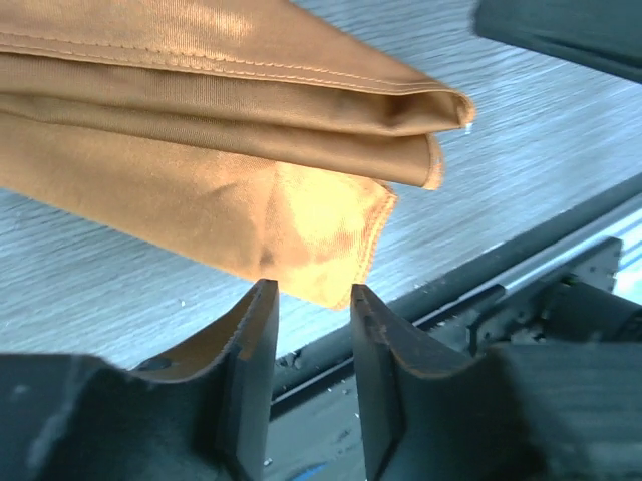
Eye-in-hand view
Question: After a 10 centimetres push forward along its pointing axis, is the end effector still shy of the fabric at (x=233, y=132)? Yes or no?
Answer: No

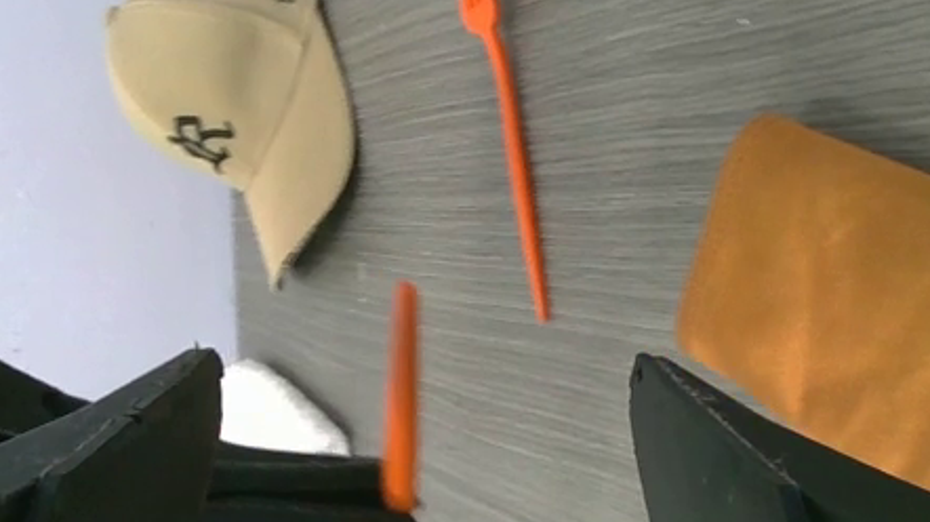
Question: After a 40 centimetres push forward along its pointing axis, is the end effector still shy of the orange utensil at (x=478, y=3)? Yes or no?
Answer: No

